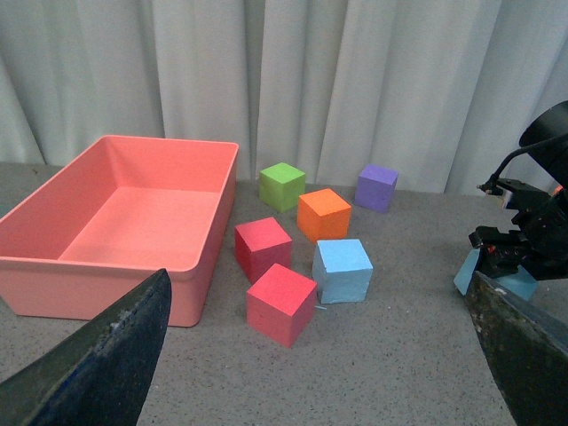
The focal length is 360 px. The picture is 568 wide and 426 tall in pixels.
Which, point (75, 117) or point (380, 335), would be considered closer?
point (380, 335)

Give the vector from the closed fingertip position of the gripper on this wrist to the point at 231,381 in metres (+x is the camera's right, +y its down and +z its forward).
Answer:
(-0.065, 0.152, 0.267)

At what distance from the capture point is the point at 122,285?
0.37 m

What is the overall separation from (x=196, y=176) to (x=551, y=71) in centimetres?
64.8

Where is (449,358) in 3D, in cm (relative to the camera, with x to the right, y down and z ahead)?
(19.1, 16.2, 40.5)

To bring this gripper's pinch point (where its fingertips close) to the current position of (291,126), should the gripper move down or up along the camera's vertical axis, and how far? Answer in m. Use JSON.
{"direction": "up", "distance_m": 0.191}

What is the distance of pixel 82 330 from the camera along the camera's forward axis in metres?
0.07

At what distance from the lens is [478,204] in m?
0.70

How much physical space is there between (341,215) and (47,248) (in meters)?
0.42

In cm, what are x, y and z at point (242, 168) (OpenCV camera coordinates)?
(-8.4, -10.3, 72.9)

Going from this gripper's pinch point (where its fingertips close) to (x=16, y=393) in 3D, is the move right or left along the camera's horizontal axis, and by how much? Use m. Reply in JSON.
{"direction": "left", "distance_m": 0.054}

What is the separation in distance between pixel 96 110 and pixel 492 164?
791mm

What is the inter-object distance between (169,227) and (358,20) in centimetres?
44.8

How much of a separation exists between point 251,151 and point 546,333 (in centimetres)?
67.1

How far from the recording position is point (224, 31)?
1.927ft

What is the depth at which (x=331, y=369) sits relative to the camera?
386 mm

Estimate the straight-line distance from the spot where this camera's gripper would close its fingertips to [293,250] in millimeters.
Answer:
453

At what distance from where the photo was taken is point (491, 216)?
66.8cm

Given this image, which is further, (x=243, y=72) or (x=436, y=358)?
(x=243, y=72)

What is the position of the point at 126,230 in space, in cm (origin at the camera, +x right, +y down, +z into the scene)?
(-25.5, 2.0, 57.4)

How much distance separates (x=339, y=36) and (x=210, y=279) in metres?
0.45

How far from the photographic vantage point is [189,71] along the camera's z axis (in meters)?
0.63

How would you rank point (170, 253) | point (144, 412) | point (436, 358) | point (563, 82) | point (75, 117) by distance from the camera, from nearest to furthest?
point (144, 412), point (436, 358), point (170, 253), point (563, 82), point (75, 117)

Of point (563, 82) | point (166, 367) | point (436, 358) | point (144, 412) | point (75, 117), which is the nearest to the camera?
point (144, 412)

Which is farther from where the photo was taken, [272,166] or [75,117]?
[75,117]

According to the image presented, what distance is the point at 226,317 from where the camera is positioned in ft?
1.44

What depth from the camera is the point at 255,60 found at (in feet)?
2.06
